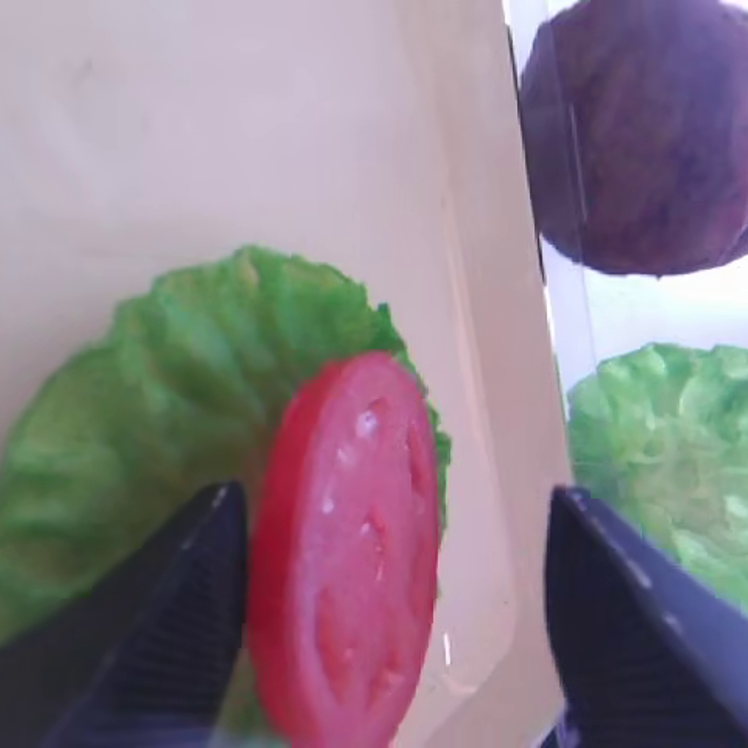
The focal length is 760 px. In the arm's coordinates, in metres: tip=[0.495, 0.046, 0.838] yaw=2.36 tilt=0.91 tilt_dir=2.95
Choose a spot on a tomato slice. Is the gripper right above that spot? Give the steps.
Tomato slice: at (346, 546)
Going straight down, the gripper lands at: (345, 508)
Error right in the picture ≈ 0.002 m
Error up in the picture ≈ -0.006 m
Picture right, in the arm's axes = (cos(yaw), sin(yaw)) = (cos(2.36), sin(2.36)) = (-0.710, 0.704)
Picture up, in the arm's axes = (-sin(yaw), cos(yaw)) = (-0.704, -0.710)
Move = error right · picture right + error up · picture up = 0.002 · (-0.710, 0.704) + (-0.006) · (-0.704, -0.710) = (0.003, 0.006) m
Target = tip + move = (0.495, 0.046) + (0.003, 0.006) = (0.498, 0.052) m
Distance to move = √(0.003² + 0.006²) = 0.007 m
Lined up (within 0.02 m)? 0.007 < 0.02, so yes
